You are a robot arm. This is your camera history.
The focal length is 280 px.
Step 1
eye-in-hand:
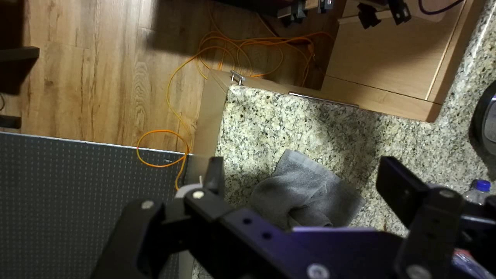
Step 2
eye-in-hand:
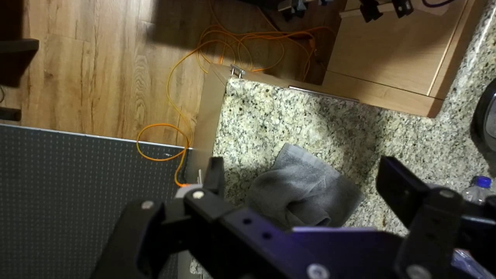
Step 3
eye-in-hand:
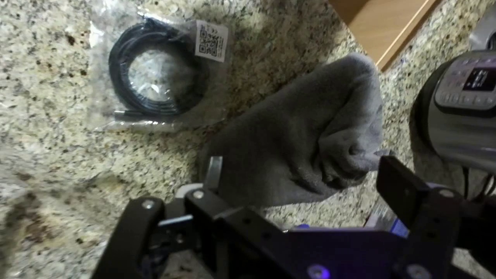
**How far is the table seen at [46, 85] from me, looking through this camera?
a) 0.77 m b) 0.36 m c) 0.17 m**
b

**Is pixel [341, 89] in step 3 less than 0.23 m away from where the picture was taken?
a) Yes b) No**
b

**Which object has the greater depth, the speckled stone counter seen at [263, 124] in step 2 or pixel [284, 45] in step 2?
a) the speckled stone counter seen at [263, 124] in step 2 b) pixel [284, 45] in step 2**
b

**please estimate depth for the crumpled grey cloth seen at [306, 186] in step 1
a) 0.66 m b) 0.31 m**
a

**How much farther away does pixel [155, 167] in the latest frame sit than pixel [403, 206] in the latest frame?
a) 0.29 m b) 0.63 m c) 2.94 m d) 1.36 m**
a

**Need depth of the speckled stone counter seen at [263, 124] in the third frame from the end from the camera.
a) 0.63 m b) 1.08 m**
a

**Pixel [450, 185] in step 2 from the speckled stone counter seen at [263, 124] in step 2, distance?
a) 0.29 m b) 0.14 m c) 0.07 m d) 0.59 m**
d

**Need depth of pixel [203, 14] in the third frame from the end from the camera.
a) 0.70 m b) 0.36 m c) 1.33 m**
c

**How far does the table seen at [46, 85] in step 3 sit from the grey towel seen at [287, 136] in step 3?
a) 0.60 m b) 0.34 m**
b

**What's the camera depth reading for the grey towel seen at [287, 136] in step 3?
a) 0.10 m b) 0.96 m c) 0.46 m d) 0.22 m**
c

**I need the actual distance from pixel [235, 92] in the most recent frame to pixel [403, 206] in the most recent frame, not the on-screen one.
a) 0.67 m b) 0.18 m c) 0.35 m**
c

